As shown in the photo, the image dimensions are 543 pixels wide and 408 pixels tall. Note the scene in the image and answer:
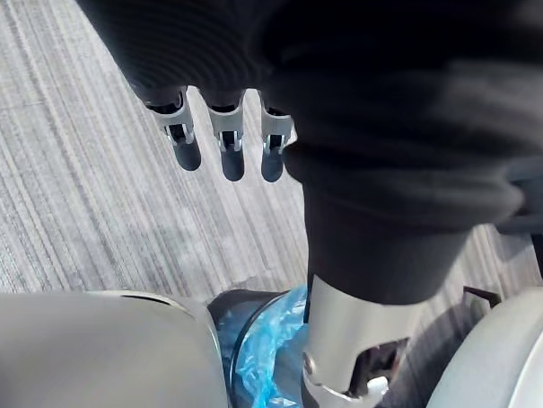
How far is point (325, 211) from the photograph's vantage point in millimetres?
65

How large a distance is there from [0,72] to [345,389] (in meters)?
0.641

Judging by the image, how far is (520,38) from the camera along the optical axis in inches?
1.69

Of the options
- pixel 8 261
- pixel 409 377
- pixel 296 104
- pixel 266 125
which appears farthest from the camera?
pixel 409 377

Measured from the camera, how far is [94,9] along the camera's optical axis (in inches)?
2.47

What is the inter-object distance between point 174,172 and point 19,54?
296 mm

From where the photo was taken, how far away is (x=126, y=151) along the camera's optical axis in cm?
51.0

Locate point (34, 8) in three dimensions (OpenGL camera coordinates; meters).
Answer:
(-0.400, 0.329, -0.481)

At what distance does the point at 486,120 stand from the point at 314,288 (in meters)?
0.055

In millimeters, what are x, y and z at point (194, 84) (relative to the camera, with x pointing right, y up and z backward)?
(-22, 35, -81)

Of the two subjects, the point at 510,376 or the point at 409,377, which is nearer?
the point at 510,376

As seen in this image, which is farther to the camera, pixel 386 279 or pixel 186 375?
pixel 186 375

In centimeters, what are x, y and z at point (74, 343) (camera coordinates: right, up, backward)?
(-10.5, -7.5, -14.7)

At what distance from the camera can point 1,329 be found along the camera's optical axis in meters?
0.137

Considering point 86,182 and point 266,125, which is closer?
point 266,125

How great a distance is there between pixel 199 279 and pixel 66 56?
45.6 cm

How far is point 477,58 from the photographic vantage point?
45 mm

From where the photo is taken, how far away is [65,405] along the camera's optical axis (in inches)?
4.92

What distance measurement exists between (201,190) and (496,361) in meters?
0.731

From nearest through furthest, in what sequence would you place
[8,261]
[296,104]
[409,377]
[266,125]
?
1. [296,104]
2. [266,125]
3. [8,261]
4. [409,377]

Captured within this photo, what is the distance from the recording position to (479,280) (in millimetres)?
965

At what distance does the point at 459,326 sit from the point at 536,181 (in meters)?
0.631

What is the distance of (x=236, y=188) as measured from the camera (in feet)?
1.943
